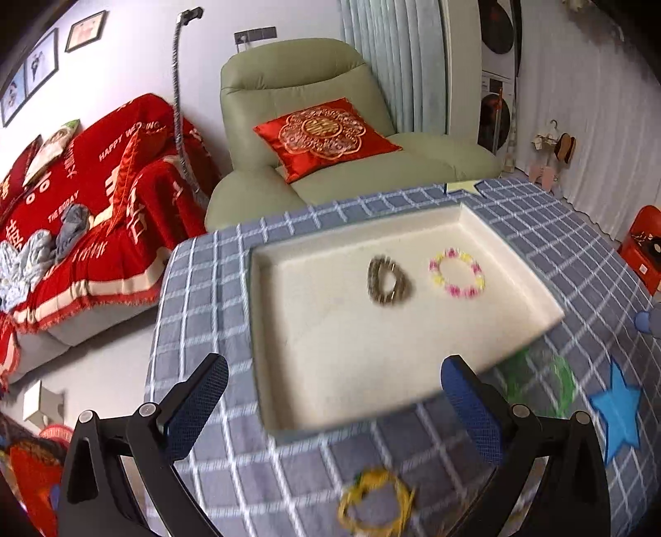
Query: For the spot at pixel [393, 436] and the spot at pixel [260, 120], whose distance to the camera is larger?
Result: the spot at pixel [260, 120]
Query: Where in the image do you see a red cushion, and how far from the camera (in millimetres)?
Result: [326, 134], 767mm
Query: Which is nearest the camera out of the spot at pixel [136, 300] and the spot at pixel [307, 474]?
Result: the spot at pixel [307, 474]
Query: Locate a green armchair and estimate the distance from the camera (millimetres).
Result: [351, 181], 660mm
